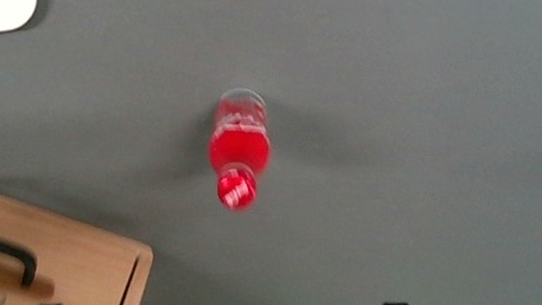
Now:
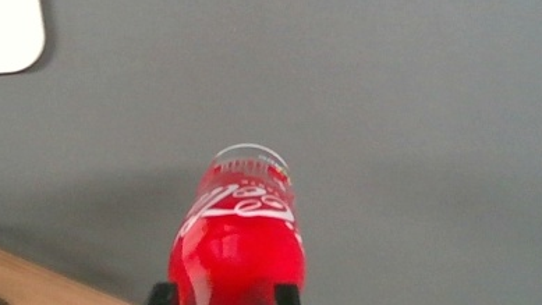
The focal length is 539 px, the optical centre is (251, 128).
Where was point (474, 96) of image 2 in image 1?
[460, 32]
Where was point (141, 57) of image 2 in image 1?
[134, 9]
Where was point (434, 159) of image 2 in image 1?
[422, 94]
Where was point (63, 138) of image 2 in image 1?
[64, 92]
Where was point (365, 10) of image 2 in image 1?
out of view
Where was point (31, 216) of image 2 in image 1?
[40, 167]
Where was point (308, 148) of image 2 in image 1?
[301, 89]
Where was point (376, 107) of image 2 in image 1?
[366, 47]
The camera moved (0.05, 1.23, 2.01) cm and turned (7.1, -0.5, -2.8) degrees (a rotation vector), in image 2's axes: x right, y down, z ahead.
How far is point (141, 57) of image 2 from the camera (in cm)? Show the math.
Same point in image 1: (134, 9)
Lens distortion: small
With the camera's turn undone = (134, 9) rotated by (-7.1, 0.5, 2.8) degrees = (145, 72)
Parallax in y = 72 - 57 = 15 px
Pixels from centre = 72 - 128 = -56 px
Depth = (focal length * move down - pixels from centre * move ahead) / parallax = (539 * 1.23 - (-56) * 2.01) / 15 = (662.97 - (-112.56)) / 15 = 775.53 / 15 = 51.7 cm
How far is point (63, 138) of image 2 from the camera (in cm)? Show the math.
Same point in image 1: (64, 92)
Lens distortion: small
With the camera's turn undone = (64, 92) rotated by (-7.1, 0.5, 2.8) degrees = (70, 150)
Parallax in y = 150 - 138 = 12 px
Pixels from centre = 150 - 128 = 22 px
Depth = (focal length * move down - pixels from centre * move ahead) / parallax = (539 * 1.23 - 22 * 2.01) / 12 = (662.97 - 44.22) / 12 = 618.75 / 12 = 51.6 cm
